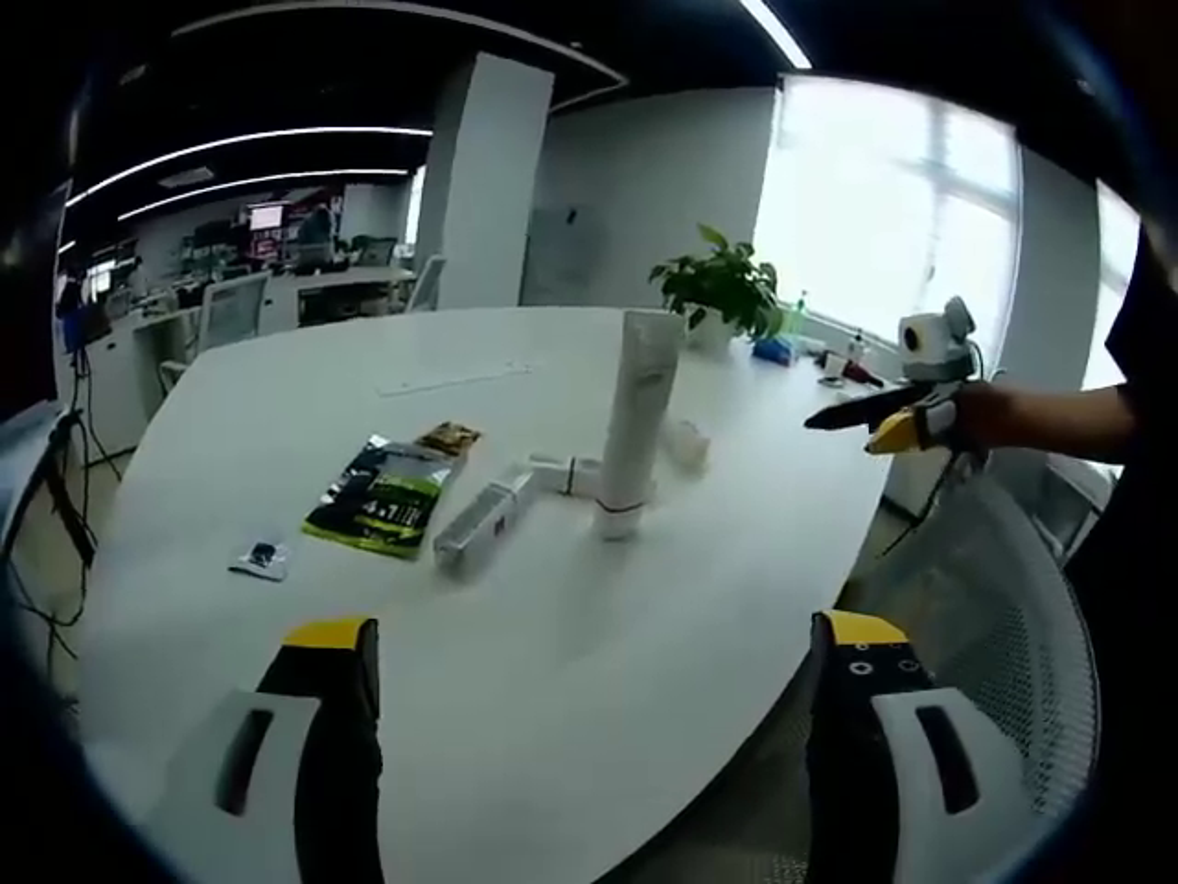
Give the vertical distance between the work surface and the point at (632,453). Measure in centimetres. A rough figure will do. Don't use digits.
Nine centimetres.
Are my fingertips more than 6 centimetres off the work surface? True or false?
True.
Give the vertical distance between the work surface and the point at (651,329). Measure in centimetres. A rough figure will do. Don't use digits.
Eighteen centimetres.
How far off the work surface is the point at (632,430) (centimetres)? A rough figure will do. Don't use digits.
Ten centimetres.
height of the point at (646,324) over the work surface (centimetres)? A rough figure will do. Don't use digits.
Eighteen centimetres.
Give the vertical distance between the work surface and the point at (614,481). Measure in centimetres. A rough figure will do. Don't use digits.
Six centimetres.
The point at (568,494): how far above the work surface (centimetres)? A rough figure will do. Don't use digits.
Zero centimetres.
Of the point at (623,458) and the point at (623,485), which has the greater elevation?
The point at (623,458).
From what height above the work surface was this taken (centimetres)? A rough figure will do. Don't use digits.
Twenty-two centimetres.
